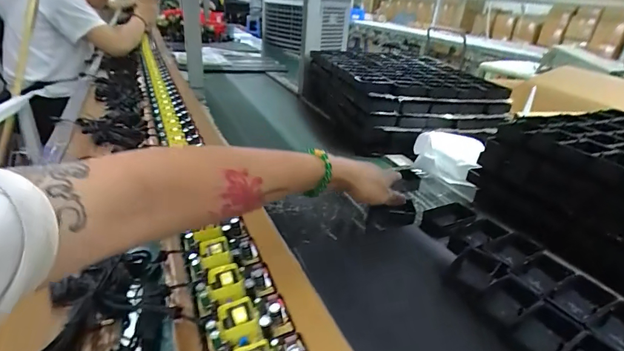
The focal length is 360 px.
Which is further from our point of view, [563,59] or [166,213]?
[563,59]

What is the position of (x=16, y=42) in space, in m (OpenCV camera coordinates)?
(-0.945, -0.425, 1.149)

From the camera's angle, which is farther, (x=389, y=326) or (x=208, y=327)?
(x=389, y=326)

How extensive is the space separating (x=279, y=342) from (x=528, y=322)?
0.912ft

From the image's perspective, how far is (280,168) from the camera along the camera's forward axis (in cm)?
36.6

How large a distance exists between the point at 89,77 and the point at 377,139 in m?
0.887

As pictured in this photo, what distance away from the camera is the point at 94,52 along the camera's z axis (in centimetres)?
133.7

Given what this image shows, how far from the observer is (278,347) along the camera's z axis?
0.266 metres

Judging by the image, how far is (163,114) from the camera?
0.678 metres

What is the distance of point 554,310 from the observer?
1.235 feet

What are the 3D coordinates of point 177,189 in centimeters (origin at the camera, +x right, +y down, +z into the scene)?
(-10.5, 1.1, 28.0)

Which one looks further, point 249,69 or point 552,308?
point 249,69

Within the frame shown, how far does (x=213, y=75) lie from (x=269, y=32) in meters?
1.228

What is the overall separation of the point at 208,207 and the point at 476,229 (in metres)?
0.390

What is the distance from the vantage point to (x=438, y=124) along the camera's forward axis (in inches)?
31.45

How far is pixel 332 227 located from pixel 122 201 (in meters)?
0.330

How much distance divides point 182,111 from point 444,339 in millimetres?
579

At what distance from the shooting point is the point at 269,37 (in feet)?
8.192

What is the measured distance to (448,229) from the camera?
1.671 ft

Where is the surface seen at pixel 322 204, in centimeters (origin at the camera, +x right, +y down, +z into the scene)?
(1.7, 4.7, 57.9)

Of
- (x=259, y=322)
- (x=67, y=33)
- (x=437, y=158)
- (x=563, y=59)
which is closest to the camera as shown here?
(x=259, y=322)

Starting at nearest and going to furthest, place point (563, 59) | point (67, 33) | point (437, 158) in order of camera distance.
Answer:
1. point (437, 158)
2. point (67, 33)
3. point (563, 59)

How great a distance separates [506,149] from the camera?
55.0 centimetres
